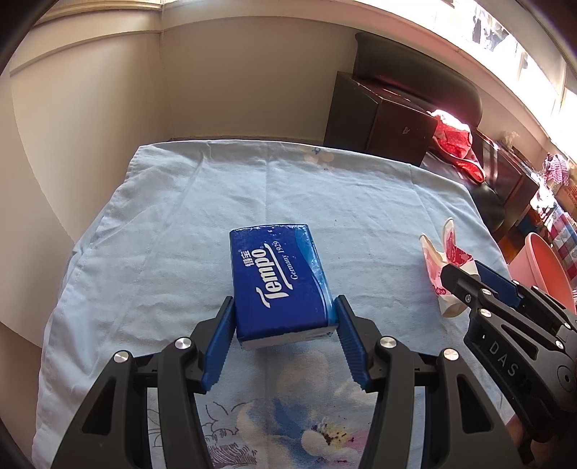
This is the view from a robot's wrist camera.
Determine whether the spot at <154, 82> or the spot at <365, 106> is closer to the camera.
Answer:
the spot at <365, 106>
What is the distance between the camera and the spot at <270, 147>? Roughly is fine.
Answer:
27 centimetres
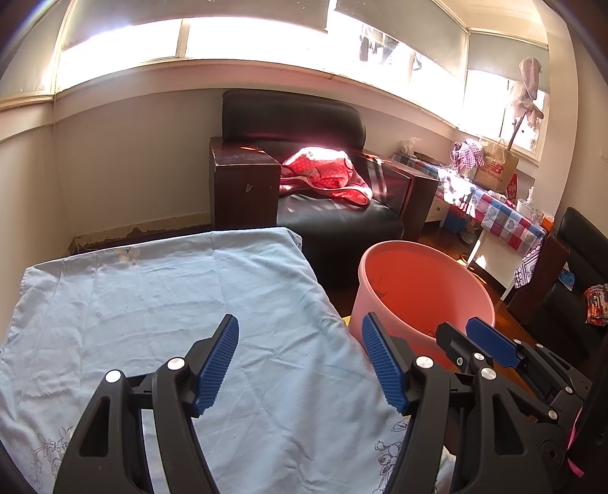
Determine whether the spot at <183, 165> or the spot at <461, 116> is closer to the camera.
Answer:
the spot at <183, 165>
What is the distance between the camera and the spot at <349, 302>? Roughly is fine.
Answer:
94 centimetres
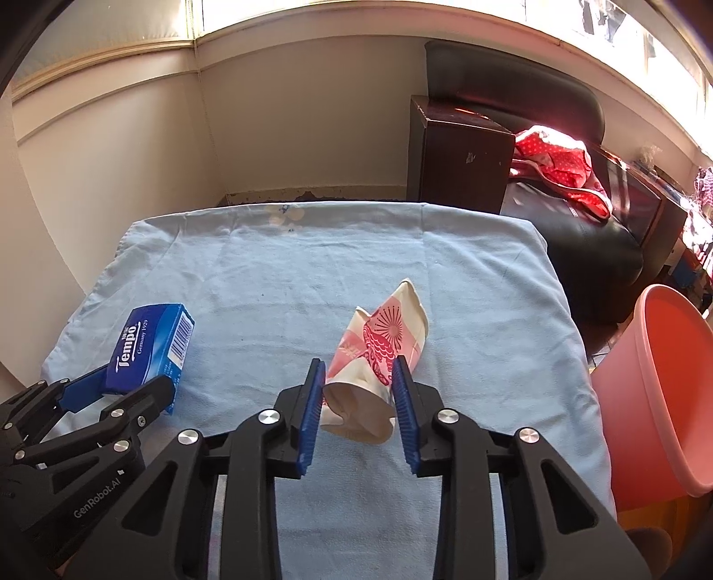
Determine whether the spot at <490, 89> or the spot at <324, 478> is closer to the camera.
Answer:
the spot at <324, 478>
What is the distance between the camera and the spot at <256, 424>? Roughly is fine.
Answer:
7 centimetres
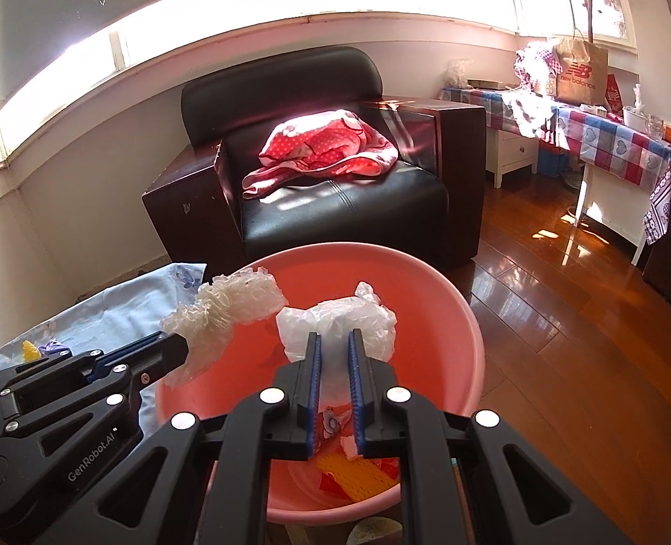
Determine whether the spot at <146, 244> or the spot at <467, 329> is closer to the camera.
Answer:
the spot at <467, 329>
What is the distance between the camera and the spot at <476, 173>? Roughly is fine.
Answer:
74 centimetres
